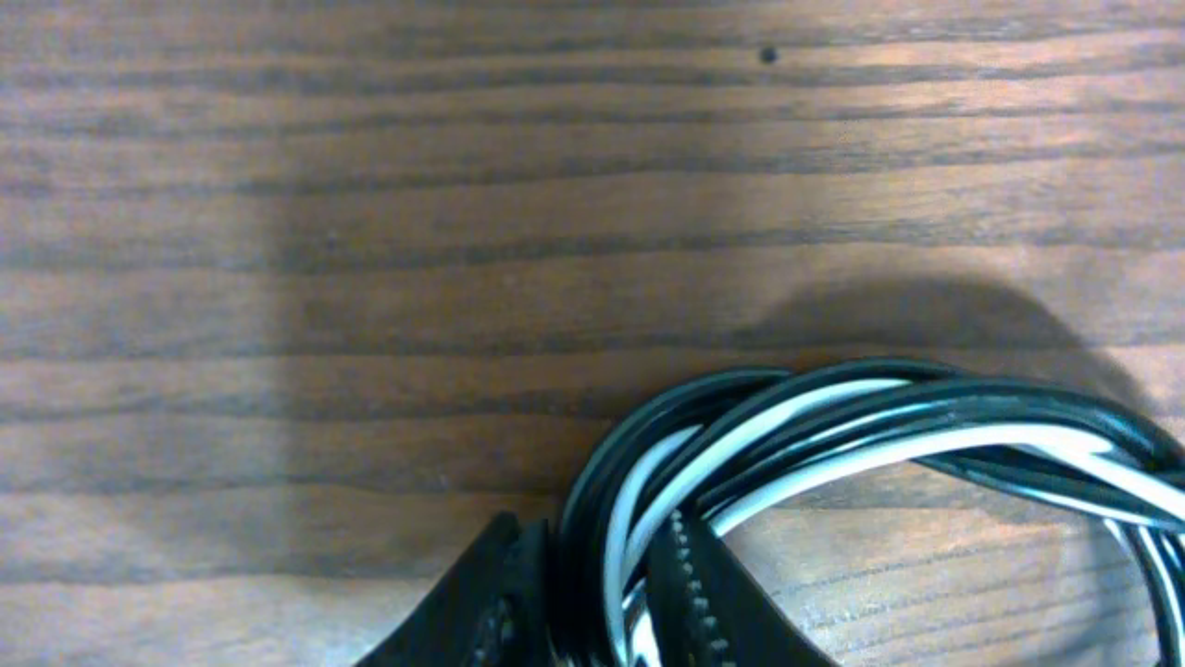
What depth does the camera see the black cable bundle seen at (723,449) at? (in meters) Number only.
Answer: 0.093
